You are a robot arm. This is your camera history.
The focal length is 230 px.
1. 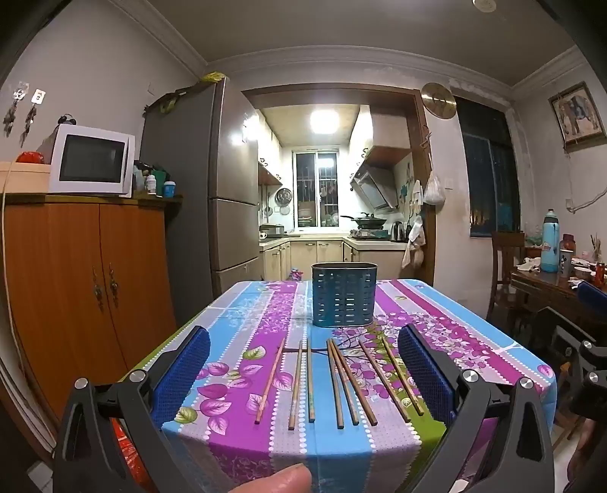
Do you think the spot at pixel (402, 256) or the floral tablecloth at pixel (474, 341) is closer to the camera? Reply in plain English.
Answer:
In the comparison between the spot at pixel (402, 256) and the floral tablecloth at pixel (474, 341), the closer to the camera is the floral tablecloth at pixel (474, 341).
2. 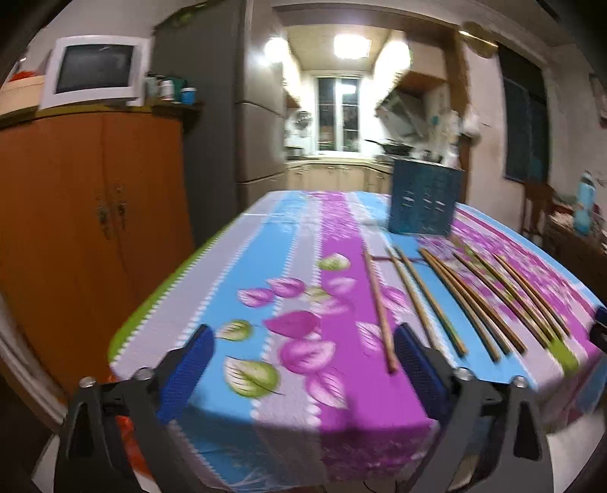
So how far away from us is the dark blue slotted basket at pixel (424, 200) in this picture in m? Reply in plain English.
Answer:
From the viewpoint of this photo, the dark blue slotted basket at pixel (424, 200) is 0.37 m away.
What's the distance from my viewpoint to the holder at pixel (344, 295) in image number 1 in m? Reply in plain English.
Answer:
The distance from the camera to the holder at pixel (344, 295) in image number 1 is 0.51 m.
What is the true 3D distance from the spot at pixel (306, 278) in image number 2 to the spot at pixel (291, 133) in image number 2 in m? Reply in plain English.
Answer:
A string stretched from the spot at pixel (306, 278) in image number 2 to the spot at pixel (291, 133) in image number 2 would measure 3.59 m.
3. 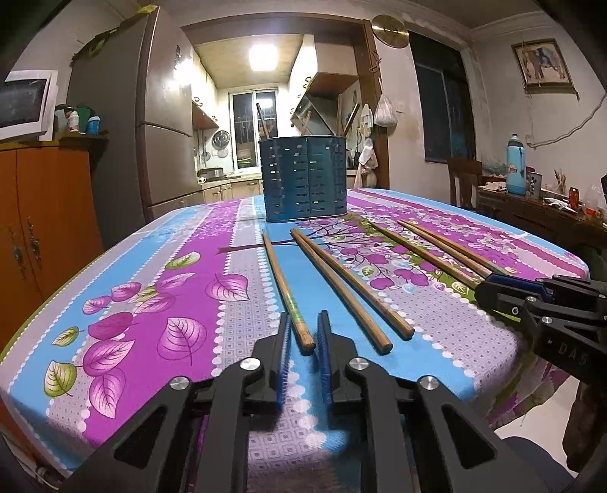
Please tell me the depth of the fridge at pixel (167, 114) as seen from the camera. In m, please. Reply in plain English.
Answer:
Seen from the camera, the fridge at pixel (167, 114) lies at a depth of 0.81 m.
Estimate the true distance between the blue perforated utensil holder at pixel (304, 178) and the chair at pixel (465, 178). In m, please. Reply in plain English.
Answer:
From the blue perforated utensil holder at pixel (304, 178) to the chair at pixel (465, 178) it is 1.98 m.
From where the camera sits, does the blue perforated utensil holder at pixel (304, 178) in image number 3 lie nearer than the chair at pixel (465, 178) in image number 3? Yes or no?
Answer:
Yes
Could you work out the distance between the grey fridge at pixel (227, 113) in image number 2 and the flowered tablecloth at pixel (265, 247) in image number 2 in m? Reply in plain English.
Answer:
As the crow flies, the grey fridge at pixel (227, 113) in image number 2 to the flowered tablecloth at pixel (265, 247) in image number 2 is 0.77 m.
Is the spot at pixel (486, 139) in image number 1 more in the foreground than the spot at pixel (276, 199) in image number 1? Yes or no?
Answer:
Yes
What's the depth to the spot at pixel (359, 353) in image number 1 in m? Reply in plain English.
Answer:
In camera coordinates, the spot at pixel (359, 353) in image number 1 has a depth of 0.40 m.
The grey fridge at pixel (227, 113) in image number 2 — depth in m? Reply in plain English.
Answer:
Seen from the camera, the grey fridge at pixel (227, 113) in image number 2 lies at a depth of 0.80 m.
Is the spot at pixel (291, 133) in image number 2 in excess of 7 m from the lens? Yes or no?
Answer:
No
